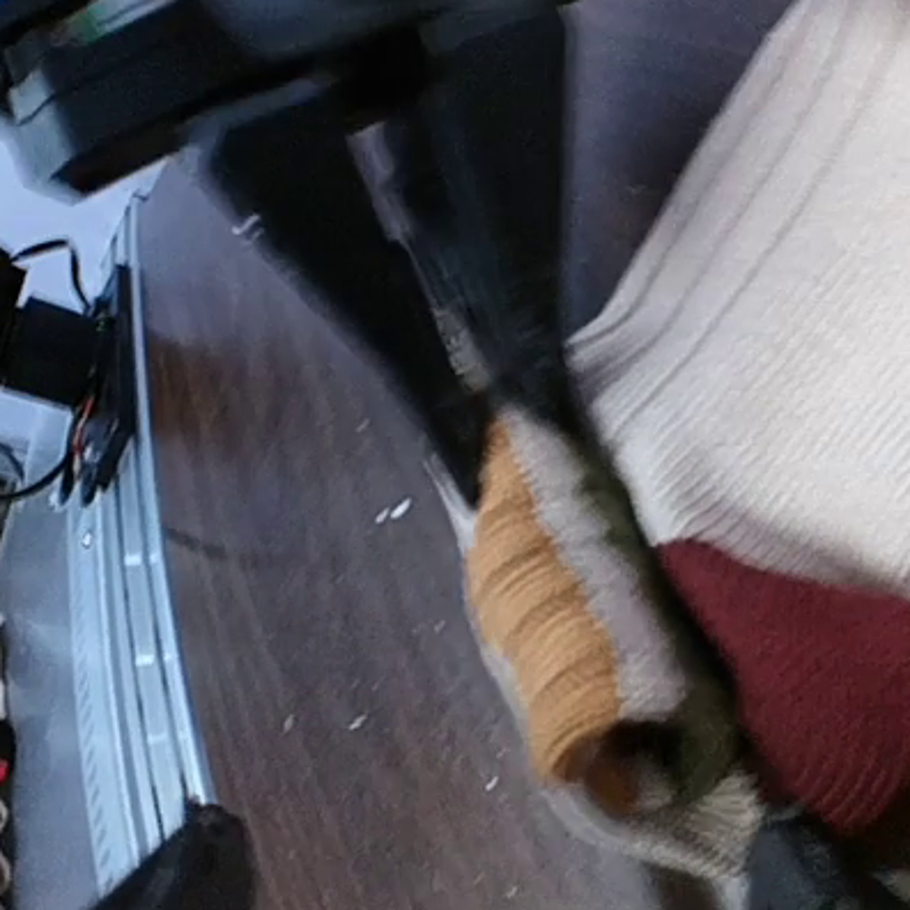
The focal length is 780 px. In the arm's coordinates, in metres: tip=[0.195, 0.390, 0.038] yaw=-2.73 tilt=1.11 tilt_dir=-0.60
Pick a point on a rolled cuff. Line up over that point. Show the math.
Rolled cuff: pixel (548, 630)
Going straight down, the gripper lands at: (641, 831)
Offset right in the picture ~ 0.010 m (measured parallel to the ground, though from here the point appears left of the landing spot)
Offset up in the picture ~ 0.028 m
Picture right, in the arm's axes = (cos(yaw), sin(yaw)) = (cos(-2.73), sin(-2.73)) = (-0.916, -0.400)
Picture up, in the arm's axes = (-sin(yaw), cos(yaw)) = (0.400, -0.916)
Move = offset right * picture right + offset up * picture up = 0.010 * (-0.916, -0.400) + 0.028 * (0.400, -0.916) = (0.002, -0.030) m
Target = tip + move = (0.195, 0.390) + (0.002, -0.030) = (0.197, 0.360) m
Distance to move = sqrt(0.002**2 + (-0.030)**2) = 0.030 m
Lined up already (within 0.02 m)? 0.030 >= 0.02, so no
